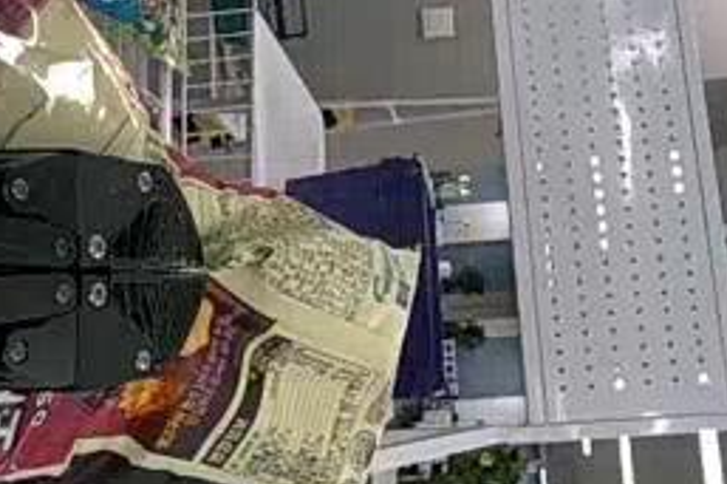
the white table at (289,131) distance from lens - 1.527m
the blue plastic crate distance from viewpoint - 1.384m
